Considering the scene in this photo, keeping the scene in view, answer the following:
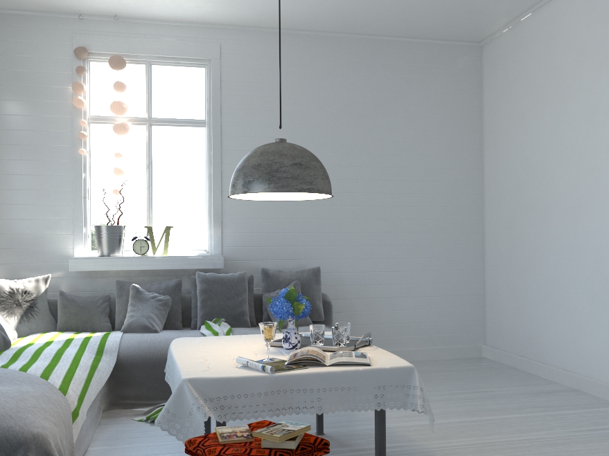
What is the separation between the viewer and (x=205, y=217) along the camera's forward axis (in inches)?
260

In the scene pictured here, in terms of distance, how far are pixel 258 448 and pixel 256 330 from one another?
3.47m

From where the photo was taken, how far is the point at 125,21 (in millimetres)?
6426

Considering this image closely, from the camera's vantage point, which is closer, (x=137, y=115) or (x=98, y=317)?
(x=98, y=317)

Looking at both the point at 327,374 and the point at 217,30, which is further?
the point at 217,30

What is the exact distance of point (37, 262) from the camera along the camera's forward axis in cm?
618

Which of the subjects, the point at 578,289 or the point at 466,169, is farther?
the point at 466,169

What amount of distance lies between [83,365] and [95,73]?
3314 millimetres

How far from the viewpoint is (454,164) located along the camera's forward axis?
7.14 m

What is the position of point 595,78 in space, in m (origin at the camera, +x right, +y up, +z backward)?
(2.50, 1.28, -5.26)

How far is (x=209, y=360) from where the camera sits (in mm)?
3236

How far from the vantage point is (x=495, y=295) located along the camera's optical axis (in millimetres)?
6894

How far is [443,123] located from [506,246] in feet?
5.25

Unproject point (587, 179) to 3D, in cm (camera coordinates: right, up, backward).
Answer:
(248, 42, -535)

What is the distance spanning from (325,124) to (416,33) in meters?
1.44

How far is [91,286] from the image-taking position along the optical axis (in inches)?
247

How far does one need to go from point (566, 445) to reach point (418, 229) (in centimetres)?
344

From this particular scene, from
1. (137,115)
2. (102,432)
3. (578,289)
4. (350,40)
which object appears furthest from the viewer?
(350,40)

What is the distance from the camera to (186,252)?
21.4ft

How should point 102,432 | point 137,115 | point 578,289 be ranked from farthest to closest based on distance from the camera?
1. point 137,115
2. point 578,289
3. point 102,432

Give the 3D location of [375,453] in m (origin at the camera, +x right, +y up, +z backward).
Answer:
(0.35, -1.10, -2.96)

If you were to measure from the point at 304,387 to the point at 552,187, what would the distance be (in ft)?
13.2

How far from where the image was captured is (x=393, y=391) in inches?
116
